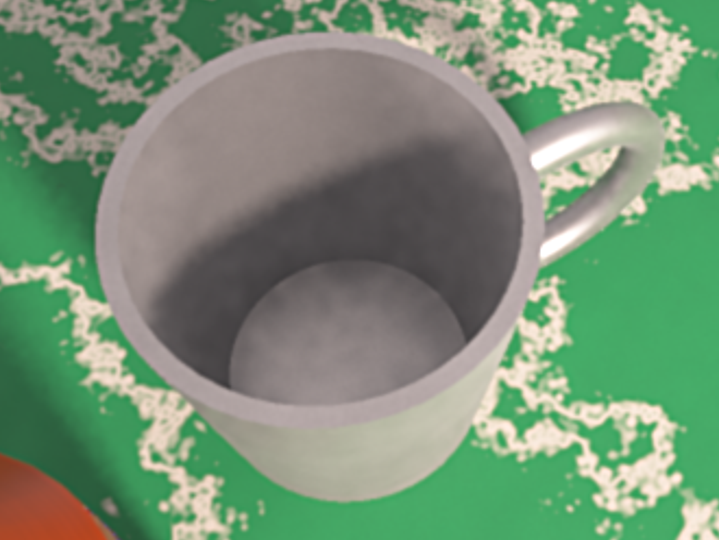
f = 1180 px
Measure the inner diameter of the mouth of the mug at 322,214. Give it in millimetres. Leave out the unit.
76
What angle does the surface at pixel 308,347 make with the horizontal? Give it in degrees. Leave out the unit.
0
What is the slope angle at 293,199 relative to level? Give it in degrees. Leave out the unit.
84
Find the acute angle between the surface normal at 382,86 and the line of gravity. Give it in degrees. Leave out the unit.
85
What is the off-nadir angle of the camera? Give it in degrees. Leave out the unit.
25
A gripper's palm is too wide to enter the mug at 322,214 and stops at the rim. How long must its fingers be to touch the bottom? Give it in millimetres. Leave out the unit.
82
